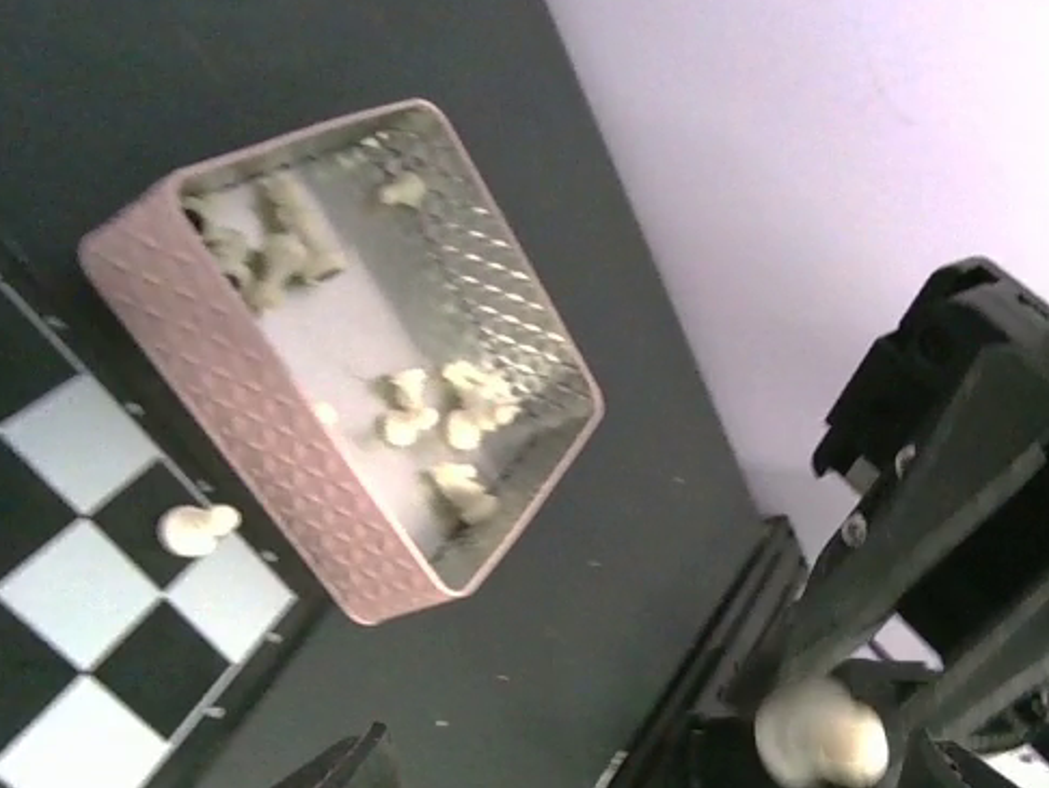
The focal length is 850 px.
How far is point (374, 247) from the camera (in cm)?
39.3
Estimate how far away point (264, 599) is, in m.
0.282
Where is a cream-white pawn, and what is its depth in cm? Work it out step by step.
Pixel: (191, 530)
Endpoints: (158, 531), (236, 531)
Size in the image = 236 - 158 = 78 px
Physical size ≈ 2.4 cm
Depth = focal length * physical size / size in the image = 850 * 2.4 / 78 = 26.2 cm
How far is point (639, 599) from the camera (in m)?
0.517
